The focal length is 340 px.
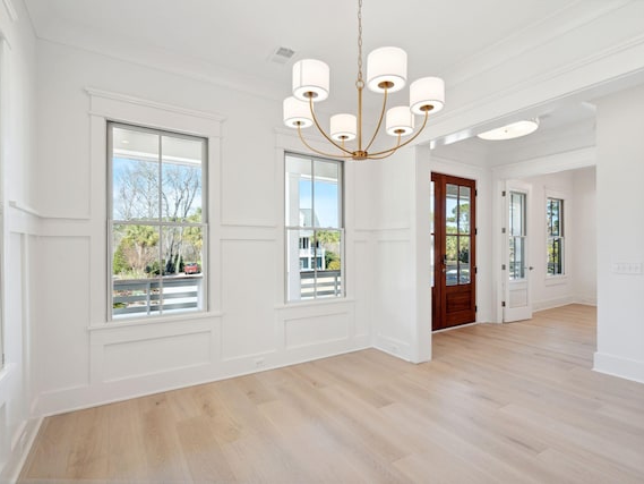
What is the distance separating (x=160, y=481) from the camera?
1.95 meters

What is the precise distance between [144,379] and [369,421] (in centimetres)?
199

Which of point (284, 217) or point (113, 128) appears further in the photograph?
point (284, 217)

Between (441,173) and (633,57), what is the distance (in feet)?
10.4

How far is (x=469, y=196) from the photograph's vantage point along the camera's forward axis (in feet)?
18.9

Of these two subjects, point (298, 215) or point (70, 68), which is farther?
point (298, 215)

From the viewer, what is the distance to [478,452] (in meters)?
2.17

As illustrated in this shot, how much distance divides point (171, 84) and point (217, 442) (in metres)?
3.03

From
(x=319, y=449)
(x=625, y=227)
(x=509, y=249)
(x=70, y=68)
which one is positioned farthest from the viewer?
(x=509, y=249)

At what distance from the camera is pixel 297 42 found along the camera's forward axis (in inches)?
116

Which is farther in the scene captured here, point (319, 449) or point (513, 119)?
point (513, 119)

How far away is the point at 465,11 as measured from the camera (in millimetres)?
2520

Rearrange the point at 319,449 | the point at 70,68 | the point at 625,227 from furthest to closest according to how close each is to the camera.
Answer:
the point at 625,227 → the point at 70,68 → the point at 319,449

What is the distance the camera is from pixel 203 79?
3.36 metres

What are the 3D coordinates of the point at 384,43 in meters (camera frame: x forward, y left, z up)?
(2.92, -0.53, 1.68)

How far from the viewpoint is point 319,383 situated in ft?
10.9

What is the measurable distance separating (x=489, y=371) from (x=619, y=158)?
2572mm

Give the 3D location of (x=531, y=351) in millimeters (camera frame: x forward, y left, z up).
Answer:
(4210, -2590, -1358)

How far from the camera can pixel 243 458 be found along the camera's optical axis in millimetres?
2154

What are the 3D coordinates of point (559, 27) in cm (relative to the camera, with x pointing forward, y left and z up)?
(254, -177, 159)

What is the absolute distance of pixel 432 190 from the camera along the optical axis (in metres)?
5.31

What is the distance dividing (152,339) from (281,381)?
49.3 inches

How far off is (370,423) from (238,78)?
11.0ft
